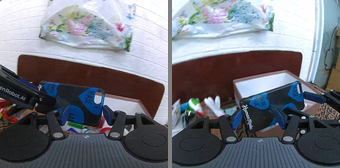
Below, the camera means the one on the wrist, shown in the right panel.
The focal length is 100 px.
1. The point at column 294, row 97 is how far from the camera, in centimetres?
17.9 centimetres
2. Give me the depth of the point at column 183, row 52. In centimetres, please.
28.7 centimetres
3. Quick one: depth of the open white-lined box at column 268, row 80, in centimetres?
49.5 centimetres
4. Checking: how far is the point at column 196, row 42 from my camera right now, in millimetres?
300 millimetres
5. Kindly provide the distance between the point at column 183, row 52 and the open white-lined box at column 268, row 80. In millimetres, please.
423 millimetres
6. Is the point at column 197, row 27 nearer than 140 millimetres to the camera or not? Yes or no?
no
